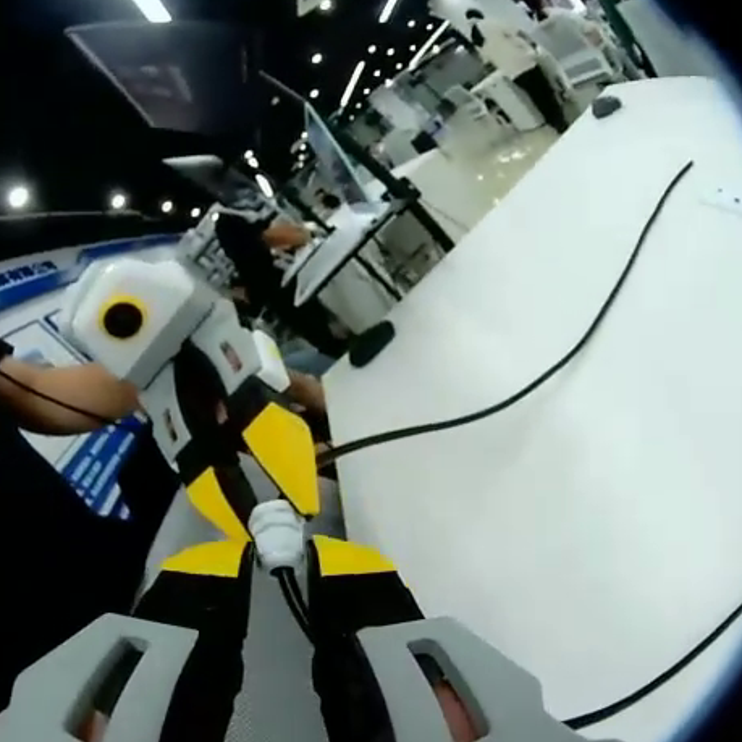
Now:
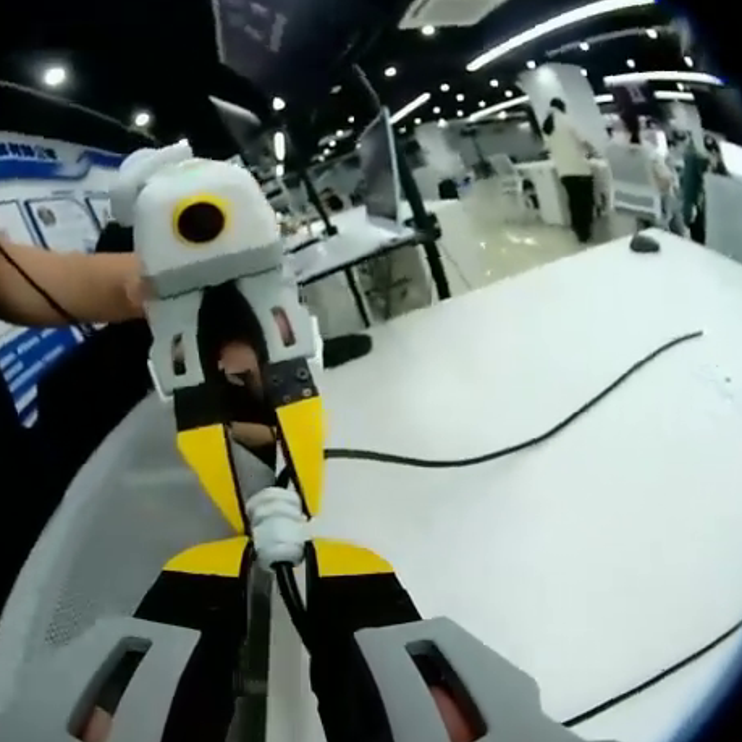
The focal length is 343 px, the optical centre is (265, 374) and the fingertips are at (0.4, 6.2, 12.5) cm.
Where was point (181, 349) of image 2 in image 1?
[172, 420]
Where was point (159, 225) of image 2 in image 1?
[97, 339]
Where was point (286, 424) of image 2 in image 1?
[254, 444]
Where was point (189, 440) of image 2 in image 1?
[195, 491]
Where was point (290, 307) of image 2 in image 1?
[231, 337]
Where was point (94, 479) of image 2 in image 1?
[166, 545]
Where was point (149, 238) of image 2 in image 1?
[98, 352]
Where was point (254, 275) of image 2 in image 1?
[197, 327]
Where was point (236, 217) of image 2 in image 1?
[146, 300]
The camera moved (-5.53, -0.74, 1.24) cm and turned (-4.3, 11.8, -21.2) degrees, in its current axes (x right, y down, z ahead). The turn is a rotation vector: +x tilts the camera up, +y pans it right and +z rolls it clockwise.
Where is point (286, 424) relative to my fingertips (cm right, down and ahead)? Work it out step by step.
Same point in image 1: (254, 444)
Lens distortion: small
With the camera's turn undone = (254, 444) rotated by (4.3, -11.8, 21.2) degrees = (163, 398)
Shift in x = 163 - 286 = -123 px
Pixels from centre = 163 - 265 = -102 px
Depth = (focal length * move right - pixels from centre * move ahead) / shift = (343 * (-5.53) - (-102) * 1.24) / (-123) = (-1896.79 - (-126.48)) / (-123) = -1770.31 / (-123) = 14.4 cm
Right of the camera = (x - centre x) * depth / focal length = (286 - 265) * 14.4 / 343 = 0.9 cm
Down from the camera = (y - centre y) * depth / focal length = (424 - 374) * 14.4 / 343 = 2.1 cm
Offset = (right, down, depth) - fingertips = (0.9, 2.1, 14.4) - (0.4, 6.2, 12.5) = (0.5, -4.1, 1.9) cm
Between the fingers? no
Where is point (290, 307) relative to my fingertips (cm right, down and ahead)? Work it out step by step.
Same point in image 1: (231, 337)
Lens distortion: small
With the camera's turn undone = (231, 337) rotated by (4.3, -11.8, 21.2) degrees = (180, 286)
Shift in x = 180 - 290 = -110 px
Pixels from centre = 180 - 265 = -85 px
Depth = (focal length * move right - pixels from centre * move ahead) / shift = (343 * (-5.53) - (-85) * 1.24) / (-110) = (-1896.79 - (-105.4)) / (-110) = -1791.39 / (-110) = 16.3 cm
Right of the camera = (x - centre x) * depth / focal length = (290 - 265) * 16.3 / 343 = 1.2 cm
Down from the camera = (y - centre y) * depth / focal length = (307 - 374) * 16.3 / 343 = -3.2 cm
Offset = (right, down, depth) - fingertips = (1.2, -3.2, 16.3) - (0.4, 6.2, 12.5) = (0.8, -9.4, 3.8) cm
Between the fingers? no
